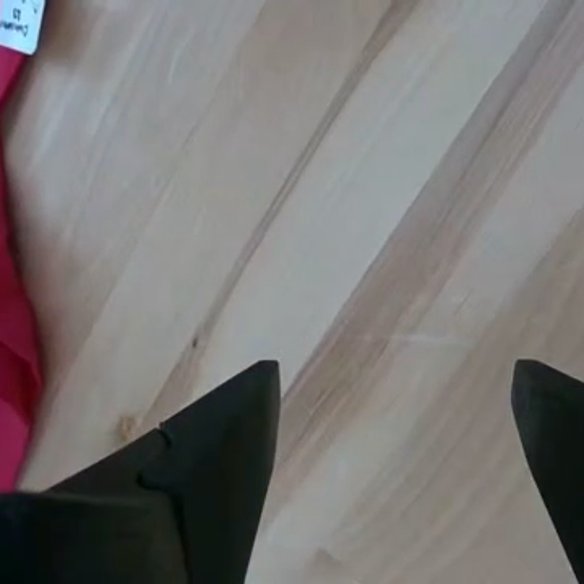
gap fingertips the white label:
0.24 metres
